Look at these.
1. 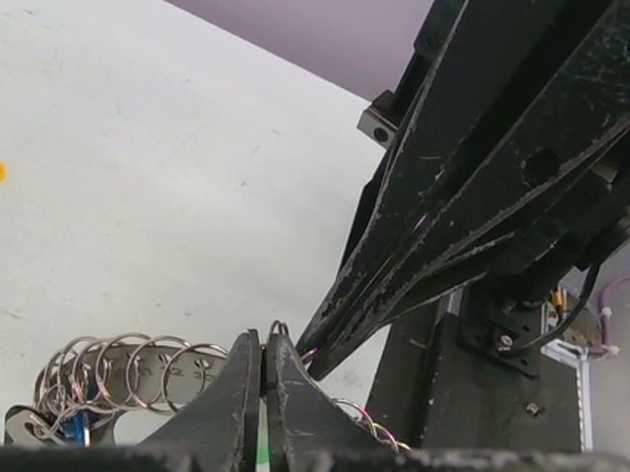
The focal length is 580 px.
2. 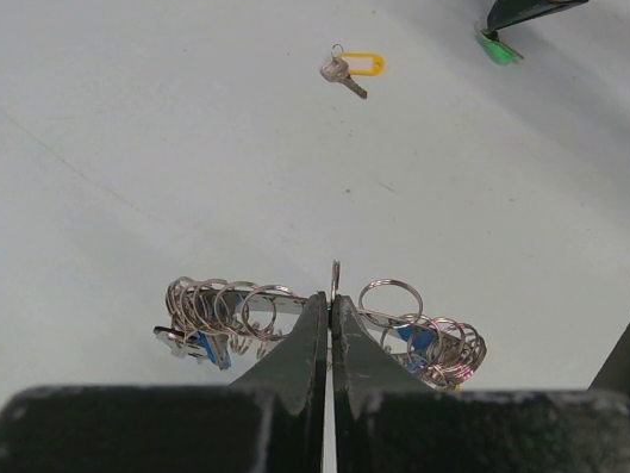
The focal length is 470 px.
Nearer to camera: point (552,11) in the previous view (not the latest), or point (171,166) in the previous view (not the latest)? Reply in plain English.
Point (552,11) in the previous view (not the latest), I think.
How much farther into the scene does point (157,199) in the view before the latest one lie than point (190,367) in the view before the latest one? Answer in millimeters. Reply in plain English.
291 millimetres.
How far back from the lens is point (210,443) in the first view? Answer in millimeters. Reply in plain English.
The depth is 76 millimetres.
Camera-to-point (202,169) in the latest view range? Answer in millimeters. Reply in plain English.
Somewhere near 415 millimetres.
